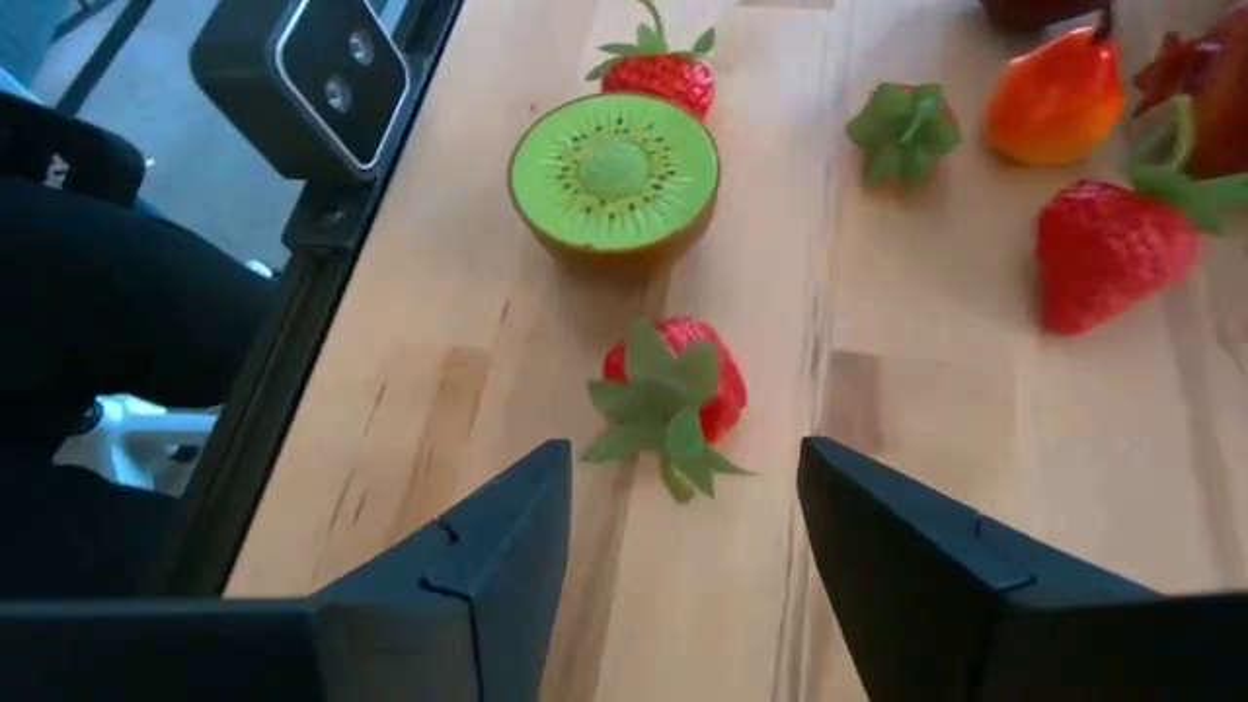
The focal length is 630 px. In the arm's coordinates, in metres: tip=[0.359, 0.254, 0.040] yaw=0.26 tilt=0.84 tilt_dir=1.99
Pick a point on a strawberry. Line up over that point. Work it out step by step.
Strawberry: at (669, 390)
Going straight down, the gripper lands at: (711, 511)
Offset right in the picture ≈ -0.006 m
Offset up in the picture ≈ 0.019 m
Picture right, in the arm's axes = (cos(yaw), sin(yaw)) = (cos(0.26), sin(0.26)) = (0.966, 0.257)
Picture up, in the arm's axes = (-sin(yaw), cos(yaw)) = (-0.257, 0.966)
Move = offset right × picture right + offset up × picture up = -0.006 × (0.966, 0.257) + 0.019 × (-0.257, 0.966) = (-0.011, 0.017) m
Target = tip + move = (0.359, 0.254) + (-0.011, 0.017) = (0.348, 0.271) m
Distance to move = √((-0.011)² + 0.017²) = 0.02025 m
Lined up already (within 0.02 m)? 0.02025 ≥ 0.02, so no
